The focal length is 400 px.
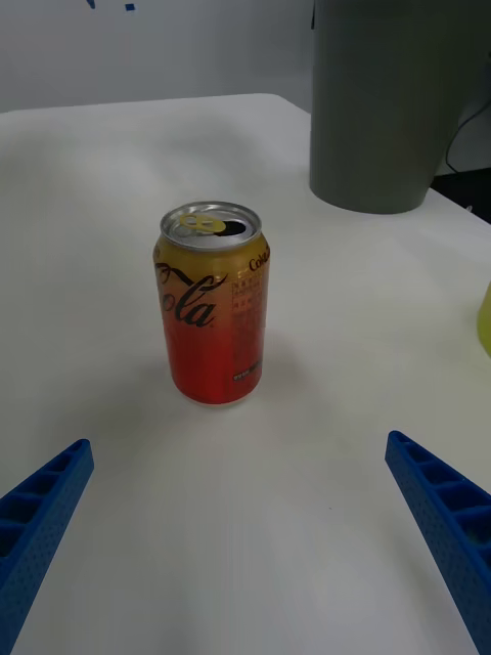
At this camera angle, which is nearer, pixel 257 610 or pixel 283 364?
pixel 257 610

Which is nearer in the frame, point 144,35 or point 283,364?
point 283,364

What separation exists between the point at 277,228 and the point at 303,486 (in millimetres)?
318

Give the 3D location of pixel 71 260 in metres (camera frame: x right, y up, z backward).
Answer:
(-0.171, 0.071, -0.402)

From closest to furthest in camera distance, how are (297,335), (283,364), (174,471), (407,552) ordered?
1. (407,552)
2. (174,471)
3. (283,364)
4. (297,335)

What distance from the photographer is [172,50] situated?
139.6 cm

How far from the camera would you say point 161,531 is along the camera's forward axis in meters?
0.208

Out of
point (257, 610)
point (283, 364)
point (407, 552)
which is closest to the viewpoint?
point (257, 610)

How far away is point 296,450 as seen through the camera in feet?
0.817

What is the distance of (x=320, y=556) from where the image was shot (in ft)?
0.667

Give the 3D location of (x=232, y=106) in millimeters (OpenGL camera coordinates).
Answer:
(-20, 506, -903)

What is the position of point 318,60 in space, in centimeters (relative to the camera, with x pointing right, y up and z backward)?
(8.6, 30.2, -44.4)

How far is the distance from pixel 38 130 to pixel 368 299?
0.691 metres

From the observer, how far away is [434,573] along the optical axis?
0.198 m

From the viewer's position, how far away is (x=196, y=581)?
7.53 inches

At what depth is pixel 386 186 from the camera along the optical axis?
0.474m

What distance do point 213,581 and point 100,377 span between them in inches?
6.12

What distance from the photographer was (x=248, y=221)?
21.7 centimetres

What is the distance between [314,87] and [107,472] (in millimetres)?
472

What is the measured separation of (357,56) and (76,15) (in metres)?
1.330

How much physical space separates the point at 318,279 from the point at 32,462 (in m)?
0.283

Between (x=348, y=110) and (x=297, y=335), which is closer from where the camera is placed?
(x=297, y=335)

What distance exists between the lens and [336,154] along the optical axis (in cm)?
47.8
